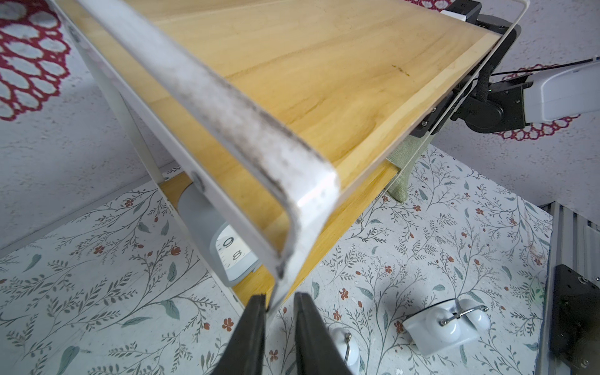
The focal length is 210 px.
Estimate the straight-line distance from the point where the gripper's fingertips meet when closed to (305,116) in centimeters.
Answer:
8.0

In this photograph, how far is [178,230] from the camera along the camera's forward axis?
0.397 meters

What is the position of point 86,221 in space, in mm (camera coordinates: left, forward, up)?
(368, 389, -62)

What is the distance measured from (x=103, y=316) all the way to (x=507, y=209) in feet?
2.829

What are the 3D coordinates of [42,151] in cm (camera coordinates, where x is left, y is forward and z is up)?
(38.9, 33.4, 5.1)

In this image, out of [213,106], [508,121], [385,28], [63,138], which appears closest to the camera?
[213,106]

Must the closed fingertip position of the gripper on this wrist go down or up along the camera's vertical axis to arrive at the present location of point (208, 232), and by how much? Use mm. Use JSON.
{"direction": "up", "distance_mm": 23}

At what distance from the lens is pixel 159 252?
0.370 m

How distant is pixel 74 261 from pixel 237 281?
1.125ft

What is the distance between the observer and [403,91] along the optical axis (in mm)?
118

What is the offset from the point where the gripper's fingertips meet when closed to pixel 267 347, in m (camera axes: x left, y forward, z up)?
(0.026, 0.213, -0.173)

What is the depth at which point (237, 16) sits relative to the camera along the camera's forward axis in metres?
0.142

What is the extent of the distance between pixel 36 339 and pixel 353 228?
20.50 inches

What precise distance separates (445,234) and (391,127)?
489 millimetres

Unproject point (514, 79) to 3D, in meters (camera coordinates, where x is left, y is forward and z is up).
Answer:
(-0.320, 0.292, 0.139)

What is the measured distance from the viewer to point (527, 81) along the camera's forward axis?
0.916 ft

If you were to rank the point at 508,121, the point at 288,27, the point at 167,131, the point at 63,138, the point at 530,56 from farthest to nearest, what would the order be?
the point at 530,56, the point at 63,138, the point at 508,121, the point at 288,27, the point at 167,131

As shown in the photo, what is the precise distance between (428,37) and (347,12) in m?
0.068

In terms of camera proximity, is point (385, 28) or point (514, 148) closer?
point (385, 28)

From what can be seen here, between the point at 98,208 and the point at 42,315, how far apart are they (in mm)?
169

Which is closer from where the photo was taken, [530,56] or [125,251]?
[125,251]

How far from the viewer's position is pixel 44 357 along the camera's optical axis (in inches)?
10.88

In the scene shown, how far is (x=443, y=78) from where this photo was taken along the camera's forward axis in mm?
132

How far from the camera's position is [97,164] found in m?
0.403

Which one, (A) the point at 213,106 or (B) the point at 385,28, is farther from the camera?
(B) the point at 385,28

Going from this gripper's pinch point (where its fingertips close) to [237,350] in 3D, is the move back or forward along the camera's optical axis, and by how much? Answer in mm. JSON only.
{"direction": "back", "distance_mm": 30}

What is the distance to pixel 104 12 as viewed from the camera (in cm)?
6.2
